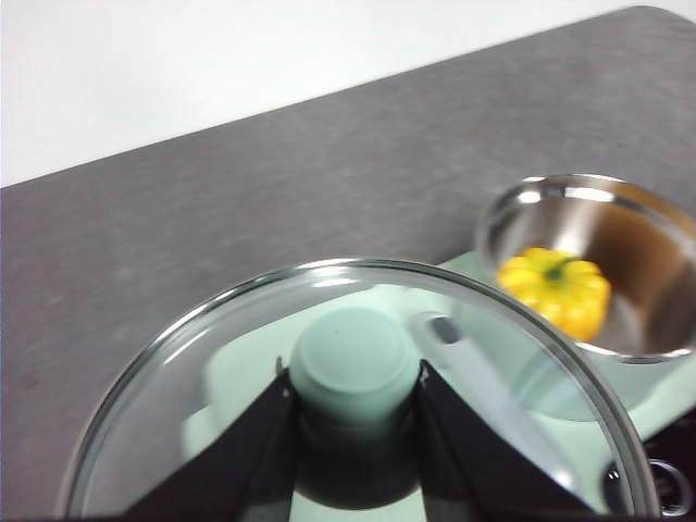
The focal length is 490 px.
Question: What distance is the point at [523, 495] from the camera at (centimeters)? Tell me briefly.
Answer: Measured from the camera, the point at [523, 495] is 7.0 centimeters away.

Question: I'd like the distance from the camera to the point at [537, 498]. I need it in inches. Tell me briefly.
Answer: From the lens, the point at [537, 498] is about 2.7 inches away.

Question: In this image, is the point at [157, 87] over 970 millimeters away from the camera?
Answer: no

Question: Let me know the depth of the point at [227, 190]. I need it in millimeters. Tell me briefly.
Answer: Relative to the camera, the point at [227, 190] sits at a depth of 576 millimeters.

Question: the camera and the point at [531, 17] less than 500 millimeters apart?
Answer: no

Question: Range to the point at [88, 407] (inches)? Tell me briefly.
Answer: The point at [88, 407] lies at roughly 15.9 inches from the camera.

